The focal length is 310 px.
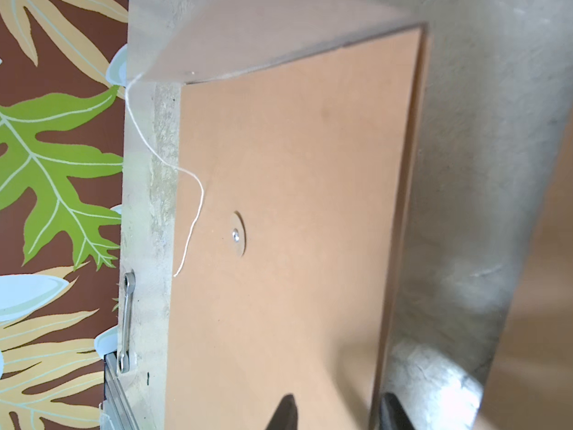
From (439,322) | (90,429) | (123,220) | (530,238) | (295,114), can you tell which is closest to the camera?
(530,238)

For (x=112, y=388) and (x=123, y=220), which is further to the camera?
(x=112, y=388)

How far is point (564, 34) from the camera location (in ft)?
0.248

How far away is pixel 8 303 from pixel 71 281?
0.066 m

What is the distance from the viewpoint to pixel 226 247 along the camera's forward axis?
7.69 inches

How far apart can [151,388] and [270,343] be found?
28.3cm

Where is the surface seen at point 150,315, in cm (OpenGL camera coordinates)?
(-14.7, -10.5, -36.5)

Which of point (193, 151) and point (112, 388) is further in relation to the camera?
point (112, 388)

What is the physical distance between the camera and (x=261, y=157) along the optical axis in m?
0.158

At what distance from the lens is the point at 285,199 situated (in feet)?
0.457

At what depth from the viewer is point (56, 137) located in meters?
0.444

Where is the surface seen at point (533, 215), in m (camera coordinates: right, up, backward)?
(0.072, 0.000, -0.080)

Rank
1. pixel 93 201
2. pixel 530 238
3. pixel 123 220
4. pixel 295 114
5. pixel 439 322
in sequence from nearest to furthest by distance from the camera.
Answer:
pixel 530 238
pixel 439 322
pixel 295 114
pixel 123 220
pixel 93 201

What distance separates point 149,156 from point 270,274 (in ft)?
0.846

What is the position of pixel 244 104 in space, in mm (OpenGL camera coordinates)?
(-21, 55, -176)

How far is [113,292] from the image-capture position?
0.530 meters

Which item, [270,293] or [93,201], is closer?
[270,293]

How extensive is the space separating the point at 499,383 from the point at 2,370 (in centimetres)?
60.1

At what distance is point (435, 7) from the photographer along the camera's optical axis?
0.342ft

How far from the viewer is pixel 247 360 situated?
0.176 m

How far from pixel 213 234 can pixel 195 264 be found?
0.145 feet

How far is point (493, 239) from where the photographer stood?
0.290 ft

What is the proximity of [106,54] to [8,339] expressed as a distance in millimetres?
372
